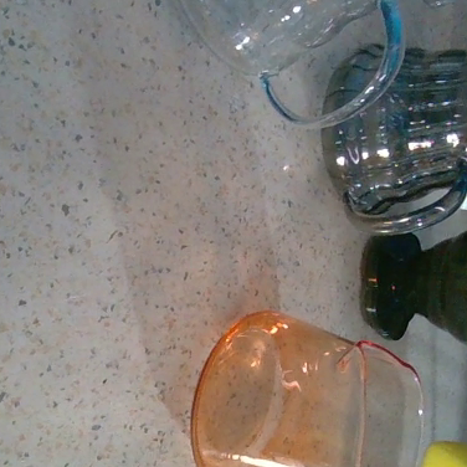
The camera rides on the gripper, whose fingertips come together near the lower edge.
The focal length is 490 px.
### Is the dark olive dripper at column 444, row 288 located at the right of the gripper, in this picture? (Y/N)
Y

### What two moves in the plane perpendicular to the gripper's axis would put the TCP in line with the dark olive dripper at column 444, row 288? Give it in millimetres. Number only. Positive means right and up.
(182, -77)

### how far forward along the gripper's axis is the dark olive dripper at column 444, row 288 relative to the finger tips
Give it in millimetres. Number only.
229

